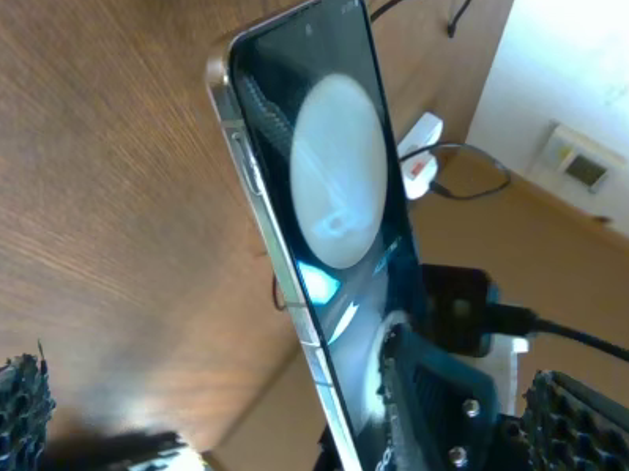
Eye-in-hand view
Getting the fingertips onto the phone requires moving 0.001 metres left, 0.048 metres up and 0.059 metres forward.
